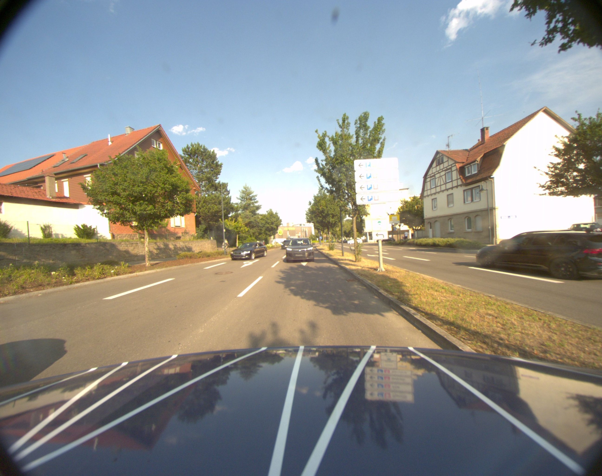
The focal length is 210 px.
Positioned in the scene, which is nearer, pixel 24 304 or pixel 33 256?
pixel 24 304

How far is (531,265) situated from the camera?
23.8 ft

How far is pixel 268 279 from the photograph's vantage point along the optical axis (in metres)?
8.86

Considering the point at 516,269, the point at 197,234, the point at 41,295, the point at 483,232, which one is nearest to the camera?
the point at 41,295

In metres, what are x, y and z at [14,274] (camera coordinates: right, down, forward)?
(-11.14, 1.34, 8.20)

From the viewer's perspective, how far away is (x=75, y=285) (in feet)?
26.5

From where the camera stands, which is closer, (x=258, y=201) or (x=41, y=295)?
(x=41, y=295)

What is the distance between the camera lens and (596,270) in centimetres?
584

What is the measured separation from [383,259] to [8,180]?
41.7 meters

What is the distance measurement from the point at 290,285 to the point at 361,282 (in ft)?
8.11

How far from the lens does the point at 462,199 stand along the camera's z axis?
77.2 feet

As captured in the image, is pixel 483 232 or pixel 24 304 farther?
pixel 483 232

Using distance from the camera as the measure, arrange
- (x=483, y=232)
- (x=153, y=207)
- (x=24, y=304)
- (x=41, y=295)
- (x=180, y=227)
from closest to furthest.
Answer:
(x=24, y=304)
(x=41, y=295)
(x=153, y=207)
(x=483, y=232)
(x=180, y=227)

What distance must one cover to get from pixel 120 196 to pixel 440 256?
2033 centimetres

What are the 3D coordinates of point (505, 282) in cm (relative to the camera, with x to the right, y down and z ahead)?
(665, 137, 694)

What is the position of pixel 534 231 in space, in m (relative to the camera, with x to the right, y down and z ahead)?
(21.61, -0.82, 19.69)

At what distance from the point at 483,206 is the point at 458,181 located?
4.29 metres

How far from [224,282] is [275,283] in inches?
83.1

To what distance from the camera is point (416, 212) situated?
3759cm

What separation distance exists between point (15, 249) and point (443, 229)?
123ft

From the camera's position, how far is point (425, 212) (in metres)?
30.4

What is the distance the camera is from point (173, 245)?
70.8 ft

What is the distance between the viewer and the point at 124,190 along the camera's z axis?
10645 millimetres
